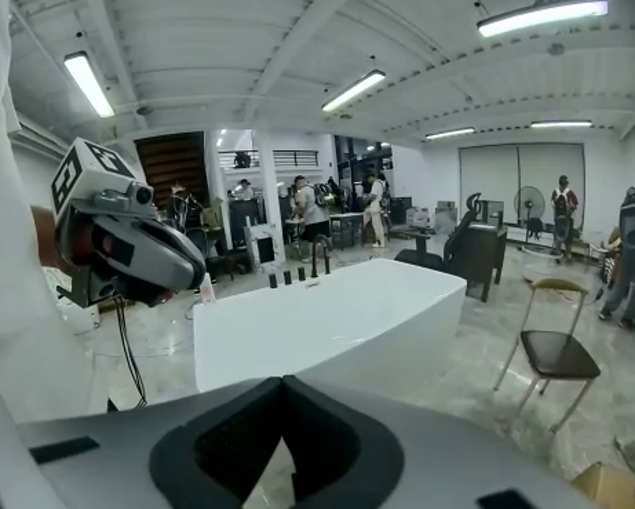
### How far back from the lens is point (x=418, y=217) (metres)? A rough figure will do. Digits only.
6.37

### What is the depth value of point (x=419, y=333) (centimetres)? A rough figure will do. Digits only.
88

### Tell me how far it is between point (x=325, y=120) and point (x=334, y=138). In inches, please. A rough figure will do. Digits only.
44

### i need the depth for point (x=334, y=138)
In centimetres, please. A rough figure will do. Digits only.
526

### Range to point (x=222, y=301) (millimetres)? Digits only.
1066

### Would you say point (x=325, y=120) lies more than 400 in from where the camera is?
no

